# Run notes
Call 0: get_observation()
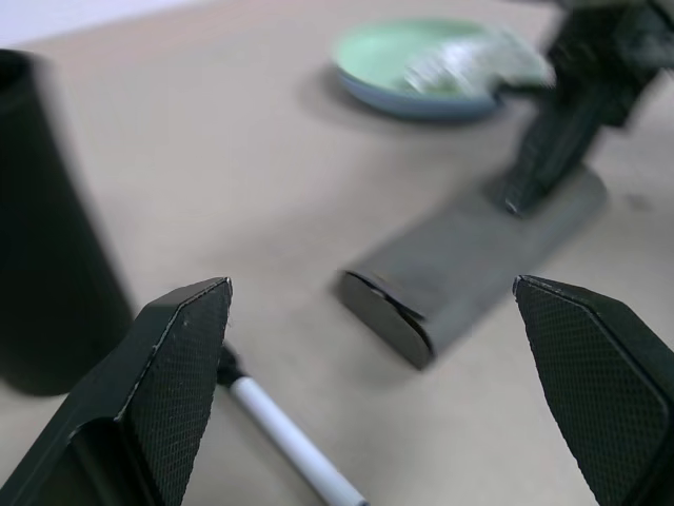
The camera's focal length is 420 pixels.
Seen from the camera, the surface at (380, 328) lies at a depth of 8 inches.
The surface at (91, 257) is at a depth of 7 inches.
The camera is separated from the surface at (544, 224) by 8 inches.
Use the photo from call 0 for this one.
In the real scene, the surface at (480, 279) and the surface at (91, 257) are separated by 7 inches, point to point.
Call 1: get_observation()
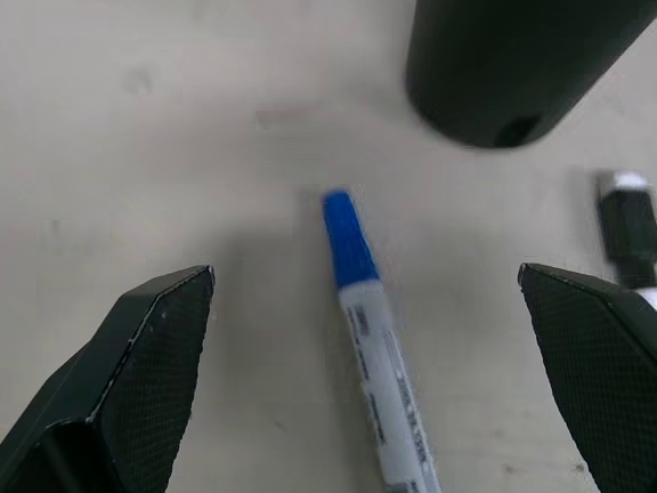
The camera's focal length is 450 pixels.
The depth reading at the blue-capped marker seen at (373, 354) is 5 inches.
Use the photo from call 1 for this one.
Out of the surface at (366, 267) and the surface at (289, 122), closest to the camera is the surface at (366, 267).
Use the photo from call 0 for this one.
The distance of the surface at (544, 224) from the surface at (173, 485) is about 8 inches.
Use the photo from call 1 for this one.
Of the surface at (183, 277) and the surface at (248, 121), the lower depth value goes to the surface at (183, 277).
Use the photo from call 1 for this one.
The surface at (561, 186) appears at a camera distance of 6 inches.
